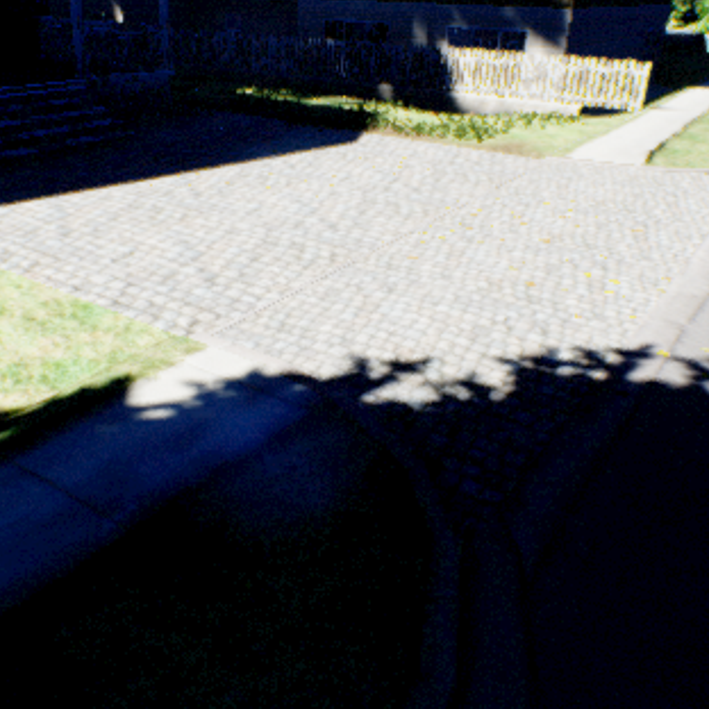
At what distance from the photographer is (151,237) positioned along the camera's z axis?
913 centimetres

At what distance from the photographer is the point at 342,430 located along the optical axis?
5.33 m

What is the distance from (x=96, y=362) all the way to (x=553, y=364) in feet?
13.1

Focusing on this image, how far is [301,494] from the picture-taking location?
4671 millimetres

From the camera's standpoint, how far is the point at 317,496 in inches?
184

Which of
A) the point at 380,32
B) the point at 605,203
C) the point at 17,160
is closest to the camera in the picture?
the point at 605,203

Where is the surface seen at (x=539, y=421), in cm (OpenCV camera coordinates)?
(140, 49, 579)

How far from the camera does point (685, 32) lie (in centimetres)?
4021

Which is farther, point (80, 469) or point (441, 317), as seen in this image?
point (441, 317)

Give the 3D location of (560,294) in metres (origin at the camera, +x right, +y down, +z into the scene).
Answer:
(2.18, -0.67, 8.02)

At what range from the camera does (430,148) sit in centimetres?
1484

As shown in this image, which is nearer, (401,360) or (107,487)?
(107,487)

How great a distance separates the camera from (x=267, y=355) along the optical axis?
6276 millimetres

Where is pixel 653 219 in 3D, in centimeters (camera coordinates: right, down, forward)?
(427, -199, 1081)

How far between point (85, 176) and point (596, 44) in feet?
66.6

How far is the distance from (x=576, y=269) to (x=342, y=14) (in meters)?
20.9

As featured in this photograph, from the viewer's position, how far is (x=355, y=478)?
4855 mm

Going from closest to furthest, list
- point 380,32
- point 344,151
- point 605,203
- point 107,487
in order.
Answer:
point 107,487 → point 605,203 → point 344,151 → point 380,32

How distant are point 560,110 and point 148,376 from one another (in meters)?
18.3

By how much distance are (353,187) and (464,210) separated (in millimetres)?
1977

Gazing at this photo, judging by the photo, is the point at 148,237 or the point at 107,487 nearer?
the point at 107,487

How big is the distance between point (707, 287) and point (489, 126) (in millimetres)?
9471

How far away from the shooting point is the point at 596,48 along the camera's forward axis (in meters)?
25.5
